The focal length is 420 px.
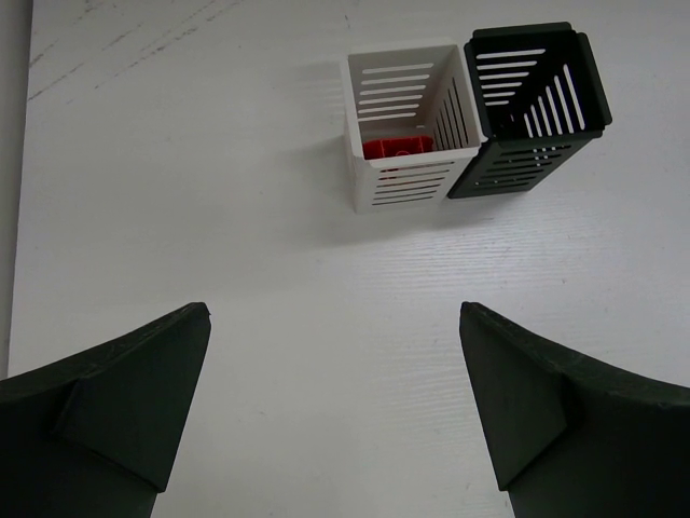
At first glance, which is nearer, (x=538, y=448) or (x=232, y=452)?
(x=538, y=448)

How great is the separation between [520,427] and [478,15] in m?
0.425

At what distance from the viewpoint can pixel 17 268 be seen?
0.343m

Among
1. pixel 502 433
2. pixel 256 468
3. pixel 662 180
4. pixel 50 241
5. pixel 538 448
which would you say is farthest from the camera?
pixel 662 180

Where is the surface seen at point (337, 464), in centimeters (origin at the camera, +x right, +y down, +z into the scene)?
(-0.8, 15.2, 32.0)

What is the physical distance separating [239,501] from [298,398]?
0.085 metres

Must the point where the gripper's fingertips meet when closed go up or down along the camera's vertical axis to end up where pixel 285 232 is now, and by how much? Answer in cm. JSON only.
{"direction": "up", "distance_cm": 4.3}

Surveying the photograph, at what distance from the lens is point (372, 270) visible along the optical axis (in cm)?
35.1

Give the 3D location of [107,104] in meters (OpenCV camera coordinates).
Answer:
(-0.216, -0.144, 0.375)

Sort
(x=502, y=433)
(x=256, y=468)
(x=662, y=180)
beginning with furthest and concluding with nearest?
(x=662, y=180) → (x=256, y=468) → (x=502, y=433)

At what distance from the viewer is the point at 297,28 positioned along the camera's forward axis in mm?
397

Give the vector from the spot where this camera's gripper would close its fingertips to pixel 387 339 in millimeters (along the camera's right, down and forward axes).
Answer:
(38, 44, 191)

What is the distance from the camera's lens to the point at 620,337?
0.346 metres

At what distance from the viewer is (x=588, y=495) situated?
73mm

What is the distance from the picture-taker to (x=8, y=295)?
0.341 meters

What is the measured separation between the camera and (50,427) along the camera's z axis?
7.2cm

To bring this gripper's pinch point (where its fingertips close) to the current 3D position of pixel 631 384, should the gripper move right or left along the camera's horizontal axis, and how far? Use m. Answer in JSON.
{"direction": "right", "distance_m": 0.056}

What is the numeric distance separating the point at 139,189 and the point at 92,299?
0.325 feet

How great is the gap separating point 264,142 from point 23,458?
0.336 m

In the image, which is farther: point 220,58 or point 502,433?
point 220,58

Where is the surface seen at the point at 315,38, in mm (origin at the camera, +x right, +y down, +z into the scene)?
(-31, -214, 395)

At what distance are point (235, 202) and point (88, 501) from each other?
0.297 metres

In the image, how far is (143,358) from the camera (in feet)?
0.343

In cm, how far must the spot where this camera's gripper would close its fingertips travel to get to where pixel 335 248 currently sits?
20.7

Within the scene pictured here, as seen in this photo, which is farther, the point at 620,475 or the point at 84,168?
the point at 84,168

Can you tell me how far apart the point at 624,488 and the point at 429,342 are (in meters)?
0.279

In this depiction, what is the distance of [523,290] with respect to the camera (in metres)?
0.352
